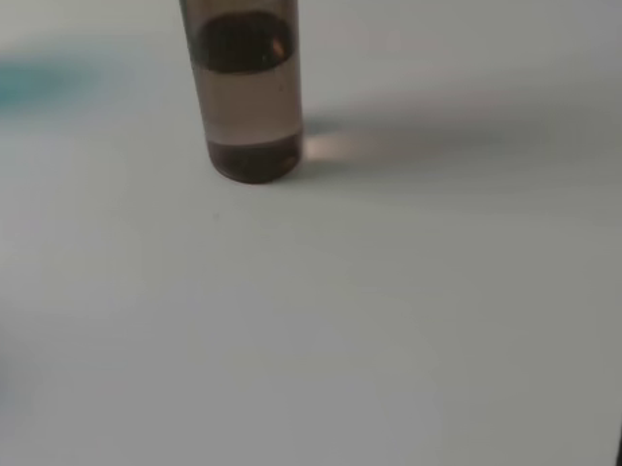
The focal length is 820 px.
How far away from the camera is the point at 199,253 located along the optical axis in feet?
1.567

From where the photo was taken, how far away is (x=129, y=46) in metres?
0.601

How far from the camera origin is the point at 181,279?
0.467 m

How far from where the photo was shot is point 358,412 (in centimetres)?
40.9

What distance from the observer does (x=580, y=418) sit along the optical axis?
1.327ft

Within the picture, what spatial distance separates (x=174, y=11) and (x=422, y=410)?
1.218 feet

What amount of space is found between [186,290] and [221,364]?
0.177 ft

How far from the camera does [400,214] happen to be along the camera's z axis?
0.495 m

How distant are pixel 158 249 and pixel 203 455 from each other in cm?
13.4

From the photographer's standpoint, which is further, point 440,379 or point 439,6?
point 439,6

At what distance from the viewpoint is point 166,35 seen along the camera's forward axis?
0.608 meters

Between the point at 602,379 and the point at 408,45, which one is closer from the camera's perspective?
the point at 602,379

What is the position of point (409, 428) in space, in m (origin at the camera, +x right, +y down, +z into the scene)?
(0.047, 0.094, 0.402)

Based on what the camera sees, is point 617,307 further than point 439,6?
No

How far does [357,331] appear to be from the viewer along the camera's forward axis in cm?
44.0

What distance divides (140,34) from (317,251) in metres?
0.246

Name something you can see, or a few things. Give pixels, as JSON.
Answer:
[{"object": "bottle", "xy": [238, 37]}]

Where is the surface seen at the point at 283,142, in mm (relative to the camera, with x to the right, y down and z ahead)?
(-17, -55, 496)
